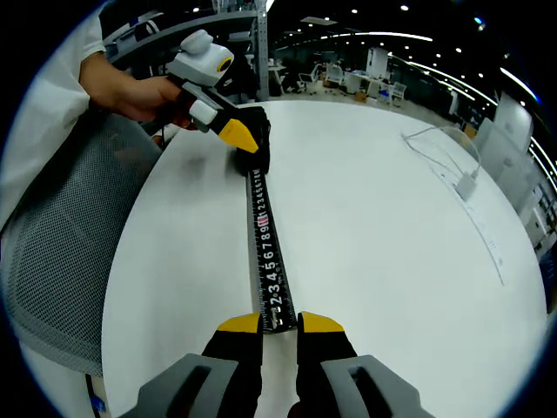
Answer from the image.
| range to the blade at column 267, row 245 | 15 centimetres |
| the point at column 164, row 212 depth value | 20 centimetres |
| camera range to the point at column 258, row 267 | 14 centimetres |
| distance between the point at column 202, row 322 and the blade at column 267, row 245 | 9 centimetres |
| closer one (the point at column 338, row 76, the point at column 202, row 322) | The point at column 202, row 322 |
